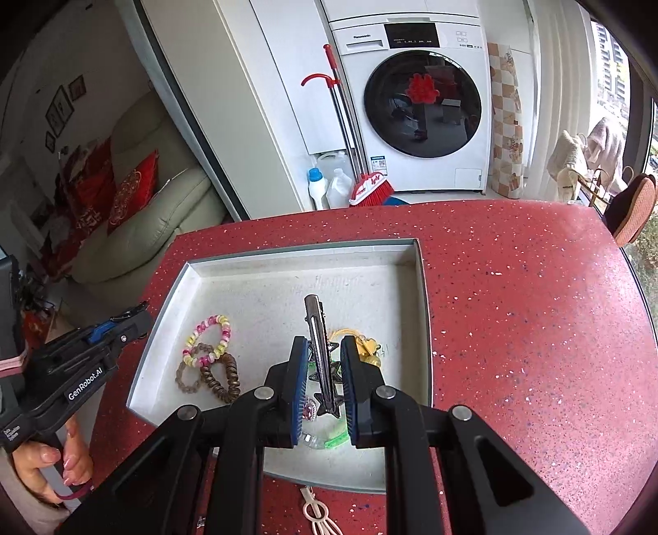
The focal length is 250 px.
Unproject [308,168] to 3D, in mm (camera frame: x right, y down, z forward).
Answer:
(-65, -527, 1097)

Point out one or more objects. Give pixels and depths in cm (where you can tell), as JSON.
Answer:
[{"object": "cream hair clip", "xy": [317, 512]}, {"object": "brown spiral tie", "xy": [224, 381]}, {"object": "pink-yellow bead bracelet", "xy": [210, 333]}, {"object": "metal star hair clip", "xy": [319, 342], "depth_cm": 12.5}, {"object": "chair", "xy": [631, 210]}, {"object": "red table", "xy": [535, 329], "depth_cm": 16.7}]

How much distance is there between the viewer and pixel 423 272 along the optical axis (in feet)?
0.651

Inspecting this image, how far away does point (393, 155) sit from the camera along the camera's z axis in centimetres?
100.0

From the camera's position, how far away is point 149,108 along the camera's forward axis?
91.9 cm

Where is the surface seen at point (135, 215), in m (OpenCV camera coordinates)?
(-0.844, -0.299, 0.884)

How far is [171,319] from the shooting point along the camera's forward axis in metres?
0.278

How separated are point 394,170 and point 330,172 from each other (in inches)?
11.75

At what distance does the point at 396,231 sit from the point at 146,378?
346 millimetres

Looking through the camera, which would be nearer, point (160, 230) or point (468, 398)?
point (468, 398)

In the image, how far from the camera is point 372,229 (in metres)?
0.303

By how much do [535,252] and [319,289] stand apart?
0.254 m

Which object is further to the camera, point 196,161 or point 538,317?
point 196,161

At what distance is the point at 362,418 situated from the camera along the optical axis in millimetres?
66

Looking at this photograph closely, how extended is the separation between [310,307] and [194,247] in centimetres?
35.2

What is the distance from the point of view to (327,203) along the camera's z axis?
111.9cm

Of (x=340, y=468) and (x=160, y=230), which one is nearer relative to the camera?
(x=340, y=468)

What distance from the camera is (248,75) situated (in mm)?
574
